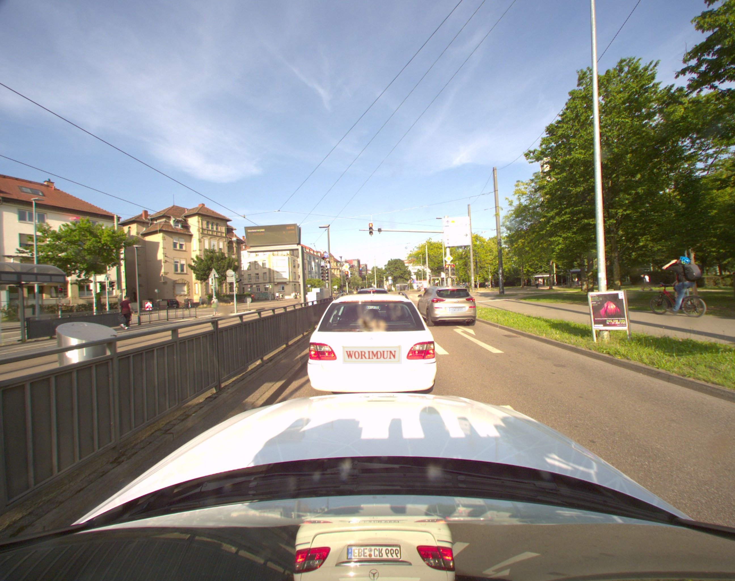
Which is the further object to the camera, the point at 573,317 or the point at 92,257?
the point at 92,257

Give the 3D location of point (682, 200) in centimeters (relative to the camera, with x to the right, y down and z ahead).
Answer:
(1226, -344, 1087)

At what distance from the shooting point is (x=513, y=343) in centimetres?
754

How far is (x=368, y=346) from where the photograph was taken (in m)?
3.42

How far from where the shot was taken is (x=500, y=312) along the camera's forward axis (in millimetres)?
13498

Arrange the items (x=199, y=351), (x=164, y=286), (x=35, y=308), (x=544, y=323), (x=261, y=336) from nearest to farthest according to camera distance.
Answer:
(x=199, y=351) → (x=261, y=336) → (x=544, y=323) → (x=35, y=308) → (x=164, y=286)

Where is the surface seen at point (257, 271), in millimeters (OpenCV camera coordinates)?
(-32183, -4911, 76838)

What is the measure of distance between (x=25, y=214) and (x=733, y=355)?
56.3m

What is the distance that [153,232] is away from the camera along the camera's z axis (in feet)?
146

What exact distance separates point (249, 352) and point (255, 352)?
19 centimetres

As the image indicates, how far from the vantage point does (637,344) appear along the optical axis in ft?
19.4

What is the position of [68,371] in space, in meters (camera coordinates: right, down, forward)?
(-7.01, 1.87, 6.34)

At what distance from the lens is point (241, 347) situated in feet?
14.3

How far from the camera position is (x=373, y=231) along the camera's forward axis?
19.2 metres

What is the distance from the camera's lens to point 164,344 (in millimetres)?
2785

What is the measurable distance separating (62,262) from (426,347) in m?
39.5

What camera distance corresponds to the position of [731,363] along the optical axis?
430 centimetres

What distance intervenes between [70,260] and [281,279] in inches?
1869

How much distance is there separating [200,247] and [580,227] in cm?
5236

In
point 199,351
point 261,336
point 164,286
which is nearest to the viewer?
point 199,351

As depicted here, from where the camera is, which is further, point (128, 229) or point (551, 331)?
point (128, 229)

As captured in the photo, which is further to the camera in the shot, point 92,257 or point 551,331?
point 92,257

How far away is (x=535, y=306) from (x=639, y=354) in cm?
1089
